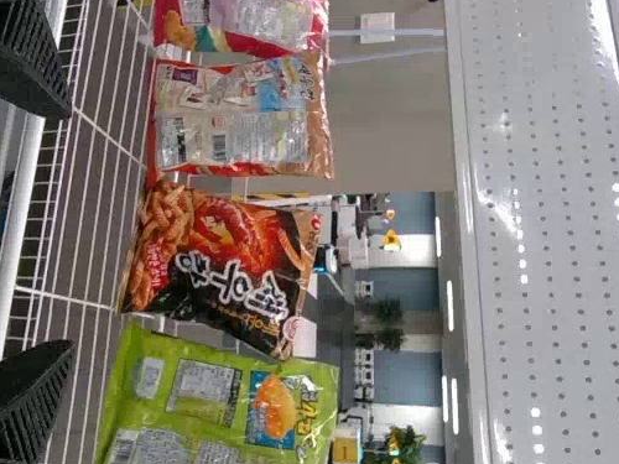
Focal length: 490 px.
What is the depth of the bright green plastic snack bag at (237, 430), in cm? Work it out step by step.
Actual span ≈ 22.1 cm
Opposite edges: (104, 409), (328, 445)
Span in the image = √((328 - 104)² + (445 - 409)²) = 227 px
Depth = focal length × actual span / span in the image = 490 × 22.1 / 227 = 47.7 cm
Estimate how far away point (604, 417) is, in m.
0.449
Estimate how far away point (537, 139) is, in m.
0.532
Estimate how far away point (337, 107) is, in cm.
171.4
